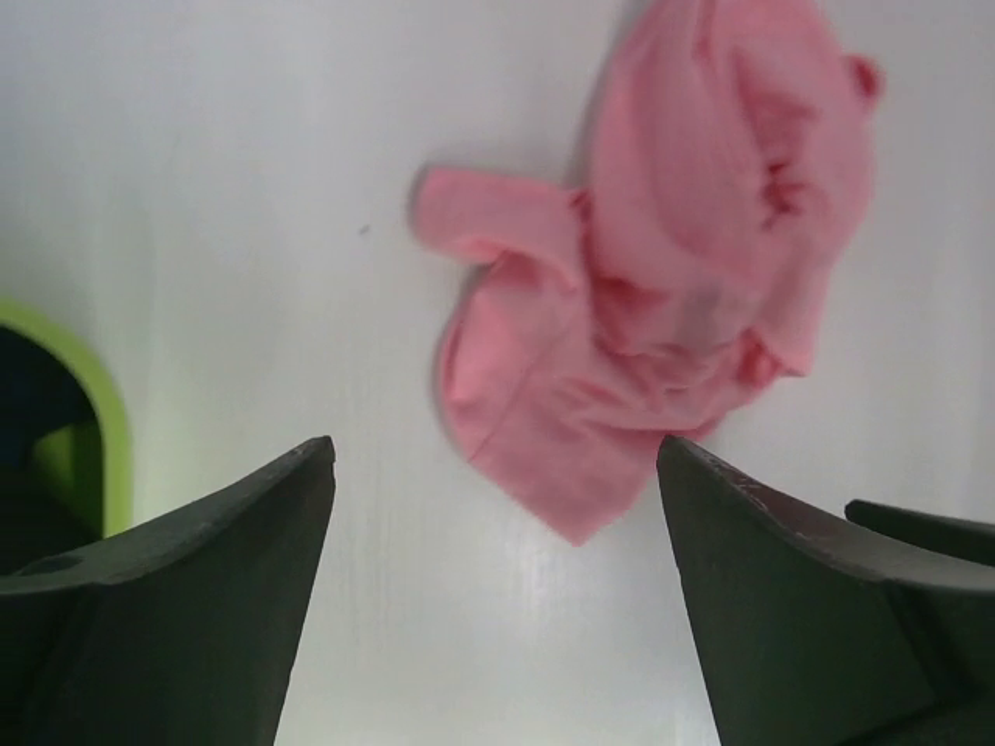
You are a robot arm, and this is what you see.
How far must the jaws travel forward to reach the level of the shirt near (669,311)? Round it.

17 centimetres

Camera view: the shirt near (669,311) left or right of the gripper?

right

